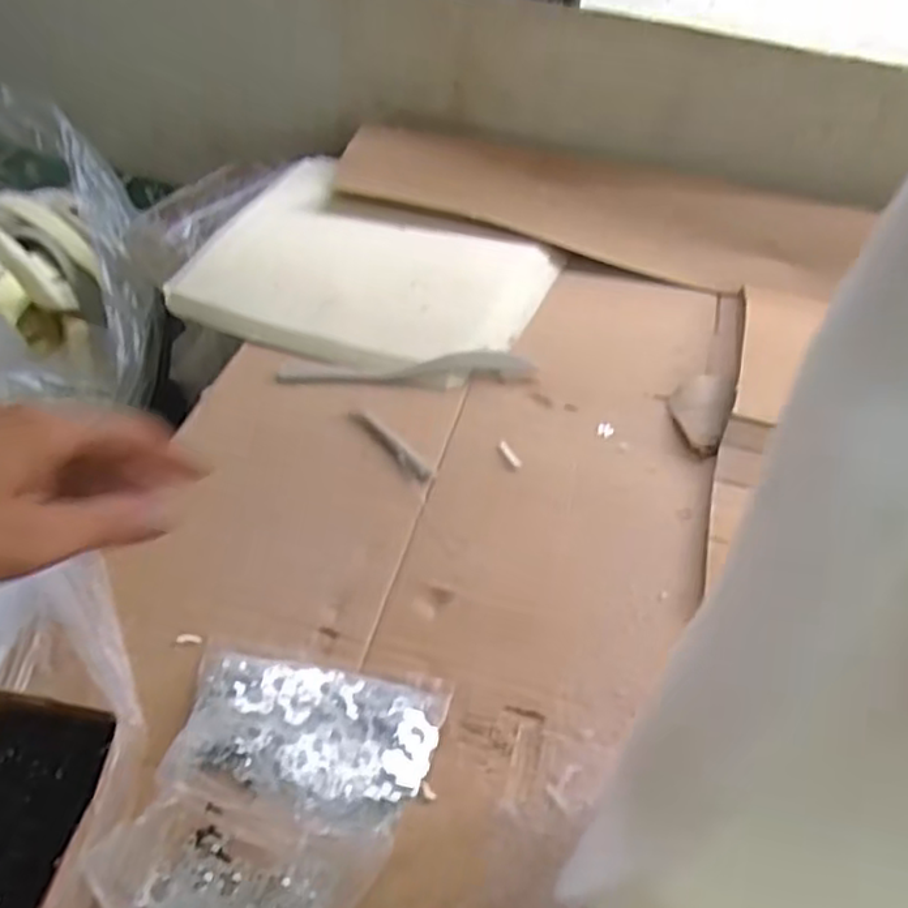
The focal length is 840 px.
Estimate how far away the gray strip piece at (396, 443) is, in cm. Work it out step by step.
Endpoints: (358, 410), (429, 481)
Actual size ≈ 10.7 cm
Size in the image = √((429 − 358)² + (481 − 410)²) = 100 px
Distance from the camera = focal length × actual size / size in the image = 840 × 10.7 / 100 = 89.9 cm
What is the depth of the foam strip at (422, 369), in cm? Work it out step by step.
Endpoints: (279, 369), (531, 365)
Actual size ≈ 29.7 cm
Size in the image = √((531 − 279)² + (369 − 365)²) = 252 px
Distance from the camera = focal length × actual size / size in the image = 840 × 29.7 / 252 = 99.0 cm
